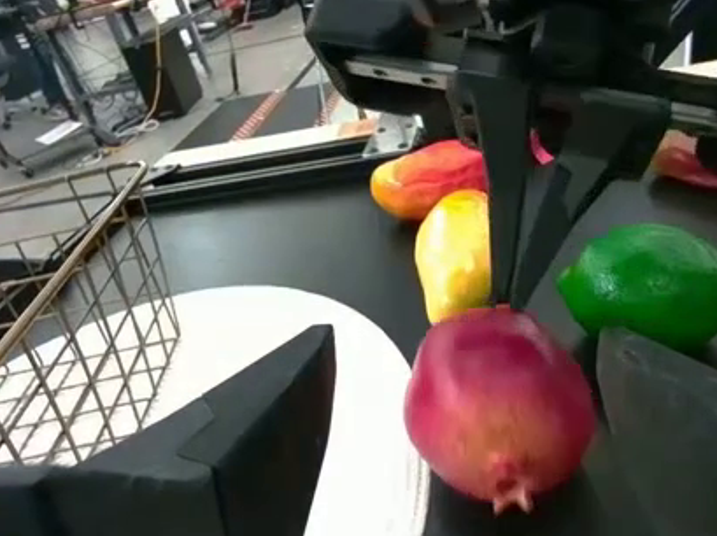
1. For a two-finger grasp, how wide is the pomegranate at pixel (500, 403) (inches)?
I'd put it at 2.9 inches.
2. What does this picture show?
Robot grippers are over a dark table with several pieces of fruit, a round white plate-like item and a wire basket, with a cluttered workspace behind.
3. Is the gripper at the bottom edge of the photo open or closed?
The gripper is open, with its two dark fingers spread apart.
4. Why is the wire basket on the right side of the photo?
It's on the left side.
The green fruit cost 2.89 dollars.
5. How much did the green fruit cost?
2.89 dollars
